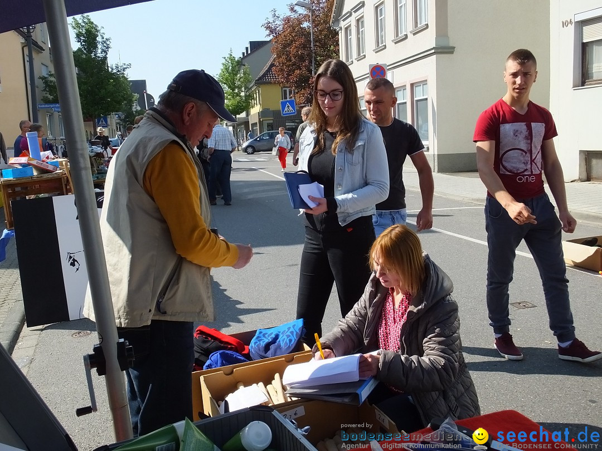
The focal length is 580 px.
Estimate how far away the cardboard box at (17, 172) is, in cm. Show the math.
Endpoints: (1, 174), (33, 171)
Actual span ≈ 34.5 cm
Span in the image = sqrt((33 - 1)^2 + (174 - 171)^2) = 32 px
Distance = focal length * actual span / span in the image = 580 * 34.5 / 32 = 625.3 cm
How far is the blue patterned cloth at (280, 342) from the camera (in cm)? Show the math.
Endpoints: (248, 347), (305, 333)
Actual span ≈ 34.4 cm
Span in the image = sqrt((305 - 248)^2 + (347 - 333)^2) = 59 px
Distance = focal length * actual span / span in the image = 580 * 34.4 / 59 = 338.2 cm
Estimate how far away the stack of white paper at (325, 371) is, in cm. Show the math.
Endpoints: (282, 376), (359, 367)
Actual span ≈ 32.7 cm
Span in the image = sqrt((359 - 282)^2 + (376 - 367)^2) = 78 px
Distance = focal length * actual span / span in the image = 580 * 32.7 / 78 = 243.2 cm
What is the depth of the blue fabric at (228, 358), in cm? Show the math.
Endpoints: (203, 369), (249, 359)
Actual span ≈ 26.9 cm
Span in the image = sqrt((249 - 203)^2 + (369 - 359)^2) = 47 px
Distance = focal length * actual span / span in the image = 580 * 26.9 / 47 = 332.0 cm
